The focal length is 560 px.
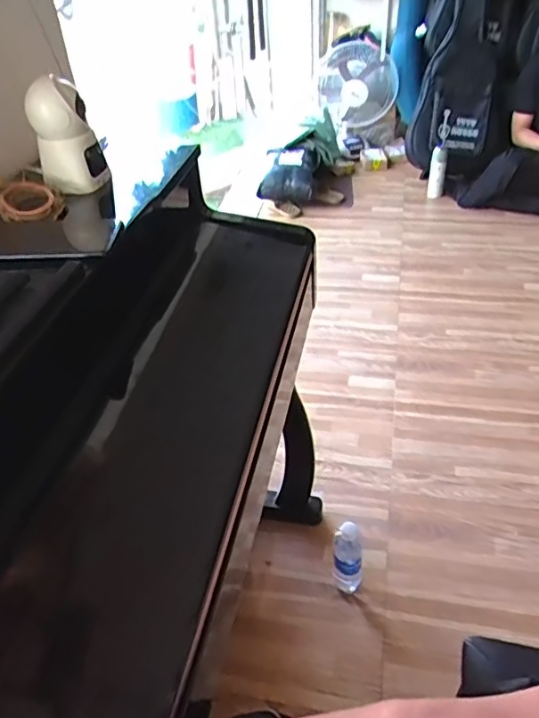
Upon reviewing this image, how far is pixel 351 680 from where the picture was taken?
3.636 ft

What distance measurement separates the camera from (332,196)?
8.284 feet

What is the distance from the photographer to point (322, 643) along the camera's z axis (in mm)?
1162

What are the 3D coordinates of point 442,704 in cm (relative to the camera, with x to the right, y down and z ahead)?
(11.3, 22.6, 36.0)

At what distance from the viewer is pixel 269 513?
134.4 cm

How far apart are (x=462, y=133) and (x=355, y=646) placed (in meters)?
2.030

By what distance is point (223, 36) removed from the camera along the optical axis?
7.048 ft

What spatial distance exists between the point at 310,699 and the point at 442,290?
1.382 meters

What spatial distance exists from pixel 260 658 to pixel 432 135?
2144 mm

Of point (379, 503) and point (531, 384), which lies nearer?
point (379, 503)

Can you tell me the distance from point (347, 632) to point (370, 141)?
2279 mm

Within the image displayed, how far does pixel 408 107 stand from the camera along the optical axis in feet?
8.525

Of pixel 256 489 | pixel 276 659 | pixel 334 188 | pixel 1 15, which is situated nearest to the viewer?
pixel 1 15

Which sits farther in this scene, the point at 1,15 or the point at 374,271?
the point at 374,271

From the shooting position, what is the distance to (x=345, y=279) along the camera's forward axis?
6.735ft

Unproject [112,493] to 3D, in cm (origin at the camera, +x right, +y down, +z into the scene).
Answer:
(-38.1, 32.8, 135.0)

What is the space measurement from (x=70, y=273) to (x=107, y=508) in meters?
0.927

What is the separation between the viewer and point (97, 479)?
4.396ft

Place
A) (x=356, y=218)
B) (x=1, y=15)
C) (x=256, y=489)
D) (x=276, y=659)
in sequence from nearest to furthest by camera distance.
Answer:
(x=1, y=15)
(x=276, y=659)
(x=256, y=489)
(x=356, y=218)

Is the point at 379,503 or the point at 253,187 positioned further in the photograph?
the point at 253,187

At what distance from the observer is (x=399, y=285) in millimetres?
2015

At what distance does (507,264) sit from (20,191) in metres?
1.809

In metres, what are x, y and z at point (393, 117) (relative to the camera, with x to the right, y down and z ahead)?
(0.594, -1.160, 2.673)
